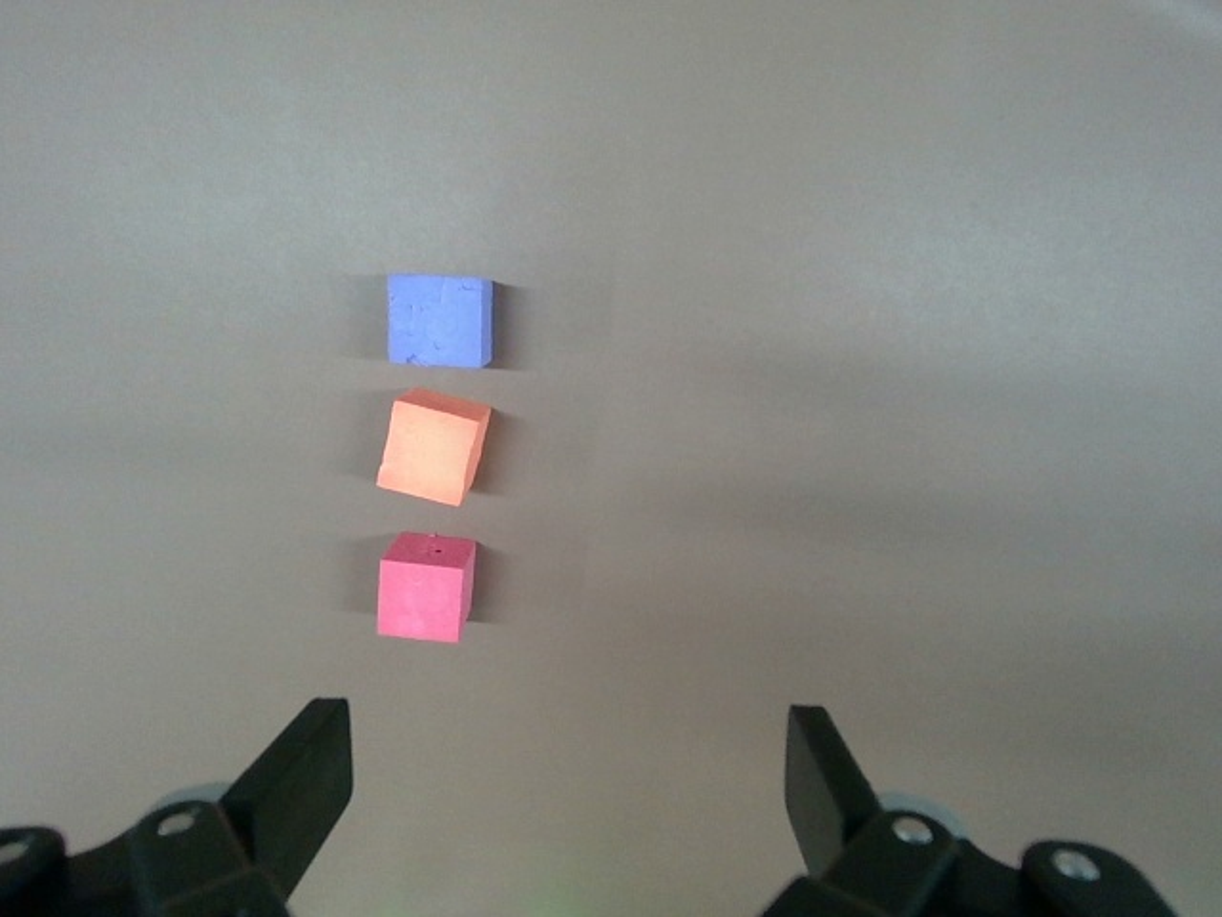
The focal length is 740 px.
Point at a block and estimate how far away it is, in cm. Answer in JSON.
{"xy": [434, 438], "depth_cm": 50.8}
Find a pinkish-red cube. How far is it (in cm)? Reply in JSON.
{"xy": [426, 574], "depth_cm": 52.9}
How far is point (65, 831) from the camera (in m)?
0.633
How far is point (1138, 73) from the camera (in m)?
0.521
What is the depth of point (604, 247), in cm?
53.7
